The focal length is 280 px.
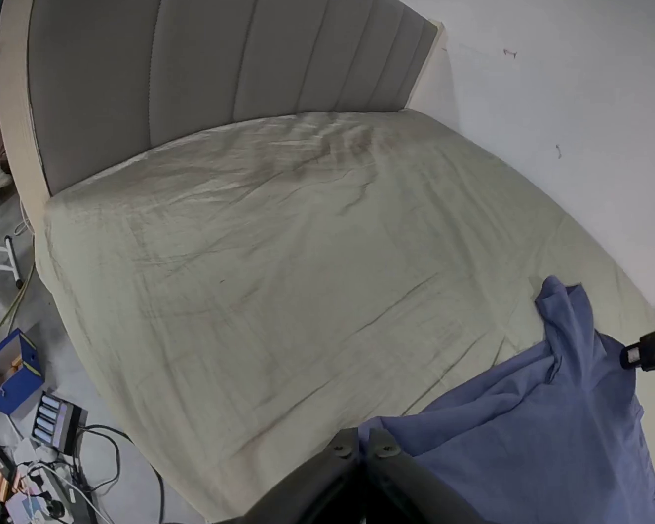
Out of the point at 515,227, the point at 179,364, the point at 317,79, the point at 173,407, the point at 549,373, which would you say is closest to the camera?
the point at 173,407

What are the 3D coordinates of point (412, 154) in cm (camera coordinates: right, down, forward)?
(17.4, -23.5, 55.7)

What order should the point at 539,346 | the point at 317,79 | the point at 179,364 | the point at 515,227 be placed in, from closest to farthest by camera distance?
the point at 179,364
the point at 539,346
the point at 515,227
the point at 317,79

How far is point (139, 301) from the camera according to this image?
0.192 metres

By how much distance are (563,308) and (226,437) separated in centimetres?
41.3

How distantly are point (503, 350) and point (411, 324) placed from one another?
4.51 inches

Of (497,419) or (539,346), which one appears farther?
(539,346)

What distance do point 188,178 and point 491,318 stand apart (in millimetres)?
394

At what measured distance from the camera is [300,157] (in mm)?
411

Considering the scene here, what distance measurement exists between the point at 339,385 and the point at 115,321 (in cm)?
18.0

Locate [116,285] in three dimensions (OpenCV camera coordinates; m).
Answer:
(-0.179, 0.011, 0.196)

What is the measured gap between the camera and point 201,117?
407 mm

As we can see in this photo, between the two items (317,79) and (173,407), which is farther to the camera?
(317,79)

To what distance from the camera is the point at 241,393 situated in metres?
0.165

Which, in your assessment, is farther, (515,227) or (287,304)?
(515,227)

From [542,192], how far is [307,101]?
85.0cm

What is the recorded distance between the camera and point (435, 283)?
0.287 m

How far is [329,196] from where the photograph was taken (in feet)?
1.153

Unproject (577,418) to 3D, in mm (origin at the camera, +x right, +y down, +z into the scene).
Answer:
(290, 171, 198)

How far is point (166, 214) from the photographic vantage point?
0.264m

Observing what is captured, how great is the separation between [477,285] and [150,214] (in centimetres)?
37.8

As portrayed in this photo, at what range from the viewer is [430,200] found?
42.1 centimetres

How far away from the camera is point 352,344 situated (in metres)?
0.212
